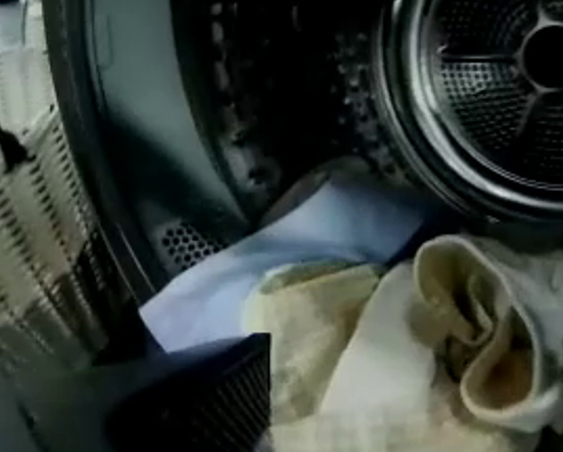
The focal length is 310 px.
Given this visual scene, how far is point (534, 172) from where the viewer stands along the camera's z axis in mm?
350

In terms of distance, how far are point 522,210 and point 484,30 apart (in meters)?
0.286

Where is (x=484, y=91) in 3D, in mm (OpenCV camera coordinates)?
(288, -206, 376)

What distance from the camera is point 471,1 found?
1.092 ft

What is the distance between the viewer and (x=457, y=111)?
0.421 meters

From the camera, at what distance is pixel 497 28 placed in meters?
0.324

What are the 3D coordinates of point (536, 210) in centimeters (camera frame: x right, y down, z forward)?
(35.7, -1.5, 35.0)

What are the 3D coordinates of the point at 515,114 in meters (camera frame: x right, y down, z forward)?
(0.326, -0.165, 0.350)

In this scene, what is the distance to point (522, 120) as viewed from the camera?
34.5 centimetres

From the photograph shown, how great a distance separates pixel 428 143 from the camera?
46.4 centimetres

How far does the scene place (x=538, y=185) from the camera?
1.141ft

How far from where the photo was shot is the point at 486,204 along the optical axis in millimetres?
409

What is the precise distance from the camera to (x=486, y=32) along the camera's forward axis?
0.339 metres
